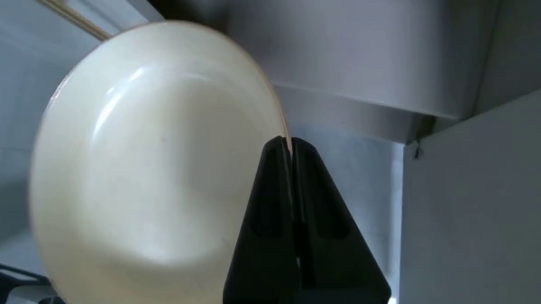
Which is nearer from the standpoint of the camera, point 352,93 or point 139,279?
point 139,279

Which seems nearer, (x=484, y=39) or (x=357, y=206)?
(x=484, y=39)

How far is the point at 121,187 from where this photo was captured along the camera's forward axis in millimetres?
175

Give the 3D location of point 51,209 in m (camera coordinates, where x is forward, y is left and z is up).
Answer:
(0.161, 0.122, -0.032)

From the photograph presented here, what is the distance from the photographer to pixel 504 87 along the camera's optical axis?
14.07 inches

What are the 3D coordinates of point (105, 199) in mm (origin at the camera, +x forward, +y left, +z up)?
(174, 99, -29)

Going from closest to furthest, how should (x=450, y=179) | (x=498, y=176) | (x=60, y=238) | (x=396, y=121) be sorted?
(x=60, y=238)
(x=498, y=176)
(x=450, y=179)
(x=396, y=121)

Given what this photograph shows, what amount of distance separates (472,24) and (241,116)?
1.314 feet

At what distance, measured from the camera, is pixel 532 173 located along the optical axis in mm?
248

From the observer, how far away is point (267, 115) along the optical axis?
152mm

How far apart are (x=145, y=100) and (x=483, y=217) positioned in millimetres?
342

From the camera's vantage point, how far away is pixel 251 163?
0.16m

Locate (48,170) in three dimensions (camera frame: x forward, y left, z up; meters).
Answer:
(0.162, 0.125, -0.010)

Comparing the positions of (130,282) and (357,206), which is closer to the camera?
(130,282)

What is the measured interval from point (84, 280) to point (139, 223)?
0.128 ft

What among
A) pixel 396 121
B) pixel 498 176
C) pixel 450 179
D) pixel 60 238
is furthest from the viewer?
pixel 396 121

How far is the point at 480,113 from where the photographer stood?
374 mm

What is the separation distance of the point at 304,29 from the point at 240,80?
32.4cm

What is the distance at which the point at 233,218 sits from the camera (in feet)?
0.53

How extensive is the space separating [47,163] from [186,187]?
78 millimetres

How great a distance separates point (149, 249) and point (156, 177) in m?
0.04

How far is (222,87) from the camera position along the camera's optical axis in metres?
0.16

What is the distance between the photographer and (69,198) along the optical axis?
0.17 m
